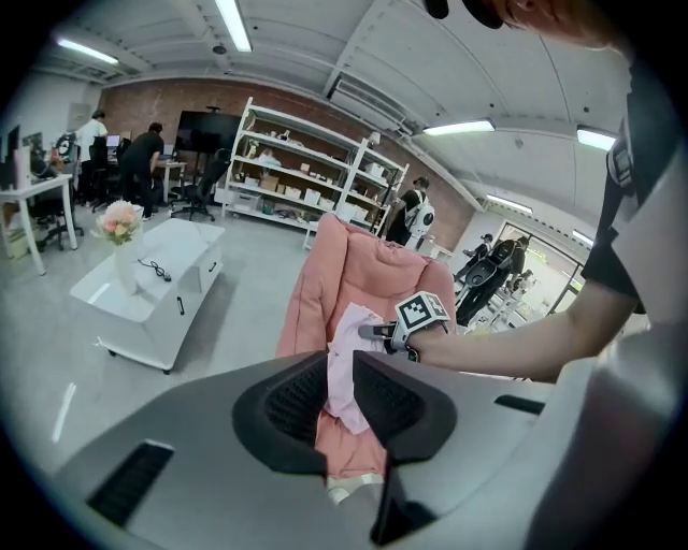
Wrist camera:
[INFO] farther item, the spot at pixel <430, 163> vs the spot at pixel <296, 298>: The spot at pixel <430, 163>.
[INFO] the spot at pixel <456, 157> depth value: 3.05 m.
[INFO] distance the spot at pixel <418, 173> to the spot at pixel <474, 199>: 2.23 m.
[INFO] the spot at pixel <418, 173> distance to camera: 3.73 m.
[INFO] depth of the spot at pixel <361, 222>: 3.47 m.
